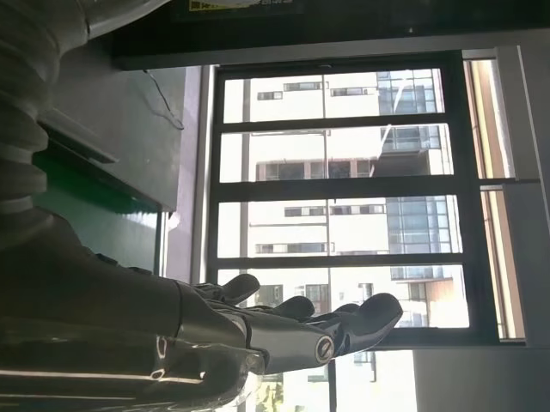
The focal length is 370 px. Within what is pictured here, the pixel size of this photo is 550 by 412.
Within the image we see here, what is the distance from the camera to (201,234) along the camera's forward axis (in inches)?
111.33

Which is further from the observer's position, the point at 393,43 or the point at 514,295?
the point at 514,295

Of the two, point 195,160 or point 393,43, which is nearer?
point 393,43

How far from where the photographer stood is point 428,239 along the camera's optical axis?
262.8 cm

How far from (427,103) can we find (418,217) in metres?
0.942

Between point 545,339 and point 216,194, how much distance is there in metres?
2.519

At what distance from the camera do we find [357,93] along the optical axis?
9.942ft

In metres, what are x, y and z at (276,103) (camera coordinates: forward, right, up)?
(3.152, 0.017, 0.870)

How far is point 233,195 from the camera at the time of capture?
2994 millimetres

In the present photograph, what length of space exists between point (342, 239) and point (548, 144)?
153.2 centimetres

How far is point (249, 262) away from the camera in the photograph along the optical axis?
9.422 feet

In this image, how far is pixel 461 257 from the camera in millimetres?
2546

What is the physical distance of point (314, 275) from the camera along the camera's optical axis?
2758 millimetres

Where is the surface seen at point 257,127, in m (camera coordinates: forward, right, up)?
(3.102, -0.140, 0.653)

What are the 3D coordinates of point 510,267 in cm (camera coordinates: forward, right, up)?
(244.6, 163.4, -42.7)

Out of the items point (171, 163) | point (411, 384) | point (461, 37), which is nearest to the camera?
point (461, 37)

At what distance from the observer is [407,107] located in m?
2.906

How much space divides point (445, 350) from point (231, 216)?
1.805 m

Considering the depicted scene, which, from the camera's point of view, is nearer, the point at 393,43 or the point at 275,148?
the point at 393,43

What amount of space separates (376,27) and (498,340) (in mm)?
2545

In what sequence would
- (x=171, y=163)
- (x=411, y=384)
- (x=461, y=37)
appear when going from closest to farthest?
(x=461, y=37), (x=171, y=163), (x=411, y=384)

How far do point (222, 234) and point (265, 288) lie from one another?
0.545 metres

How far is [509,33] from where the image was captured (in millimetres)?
475
